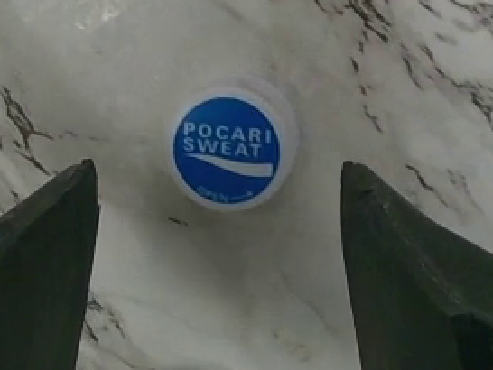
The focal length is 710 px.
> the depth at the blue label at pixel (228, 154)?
16 centimeters
